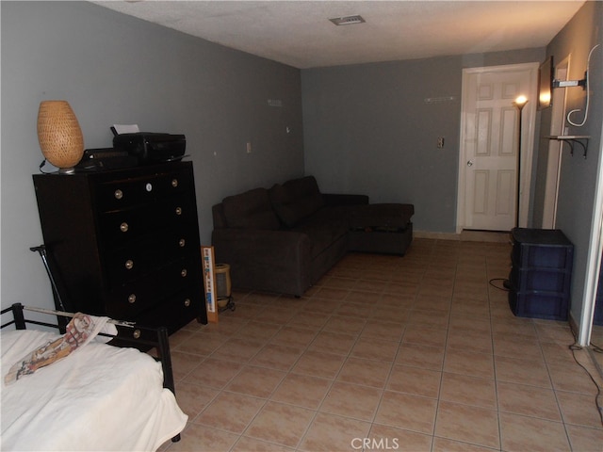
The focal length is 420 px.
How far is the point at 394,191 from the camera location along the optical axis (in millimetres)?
5918

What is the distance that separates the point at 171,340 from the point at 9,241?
1.30 m

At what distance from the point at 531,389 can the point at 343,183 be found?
414 centimetres

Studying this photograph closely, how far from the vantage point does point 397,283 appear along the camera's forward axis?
4.18m

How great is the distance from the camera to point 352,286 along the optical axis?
4148 mm

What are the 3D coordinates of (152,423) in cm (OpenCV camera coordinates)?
(-67, 88, 189)

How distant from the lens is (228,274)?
3.68 metres

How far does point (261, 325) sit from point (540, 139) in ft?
13.2

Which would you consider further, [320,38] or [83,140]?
[320,38]

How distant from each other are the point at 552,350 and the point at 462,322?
0.64 metres

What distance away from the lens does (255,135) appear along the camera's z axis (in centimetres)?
489

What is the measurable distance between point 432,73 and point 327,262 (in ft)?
9.56

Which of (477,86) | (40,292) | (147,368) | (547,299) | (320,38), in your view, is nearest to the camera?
(147,368)

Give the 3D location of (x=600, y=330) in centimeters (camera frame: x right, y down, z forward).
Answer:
(199, 69, 281)

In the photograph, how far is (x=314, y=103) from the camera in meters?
6.12

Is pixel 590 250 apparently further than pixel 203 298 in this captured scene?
No

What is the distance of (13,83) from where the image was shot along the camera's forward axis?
2316mm

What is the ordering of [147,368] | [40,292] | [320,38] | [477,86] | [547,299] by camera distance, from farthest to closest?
[477,86], [320,38], [547,299], [40,292], [147,368]

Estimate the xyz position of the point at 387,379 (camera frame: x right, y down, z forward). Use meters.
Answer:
(0.53, 0.94, 2.59)

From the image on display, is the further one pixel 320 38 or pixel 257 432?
pixel 320 38

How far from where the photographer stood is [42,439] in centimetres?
148

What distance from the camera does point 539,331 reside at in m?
3.10

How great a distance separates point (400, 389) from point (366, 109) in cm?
425
